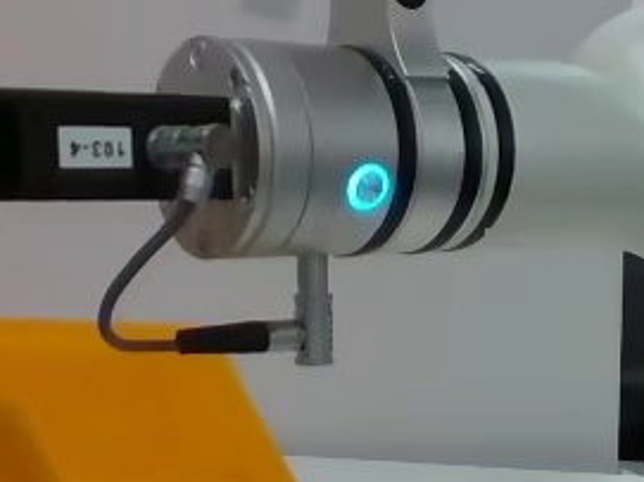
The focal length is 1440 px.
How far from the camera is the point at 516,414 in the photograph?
828 mm

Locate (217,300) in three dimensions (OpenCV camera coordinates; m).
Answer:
(-0.061, 0.035, 0.861)

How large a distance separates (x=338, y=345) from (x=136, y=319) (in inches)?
4.81

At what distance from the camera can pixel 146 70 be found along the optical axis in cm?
85.6

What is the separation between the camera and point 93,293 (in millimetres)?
877

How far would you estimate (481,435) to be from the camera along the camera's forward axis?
2.733 ft

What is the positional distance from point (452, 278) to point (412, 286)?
2.4cm

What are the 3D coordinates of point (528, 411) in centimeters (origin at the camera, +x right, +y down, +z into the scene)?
(11.9, 9.9, 82.6)

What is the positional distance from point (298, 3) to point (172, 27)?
0.244 feet

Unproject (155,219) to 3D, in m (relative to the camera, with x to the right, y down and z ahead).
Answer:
(-0.096, -0.012, 0.864)

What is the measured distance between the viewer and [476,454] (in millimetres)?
834

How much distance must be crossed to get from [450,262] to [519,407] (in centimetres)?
9.3

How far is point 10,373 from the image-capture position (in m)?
0.545

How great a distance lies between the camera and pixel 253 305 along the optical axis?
0.856 metres

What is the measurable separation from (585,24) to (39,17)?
31.2cm

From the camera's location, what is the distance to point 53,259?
88.0 cm

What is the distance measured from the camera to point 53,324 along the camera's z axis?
543 millimetres
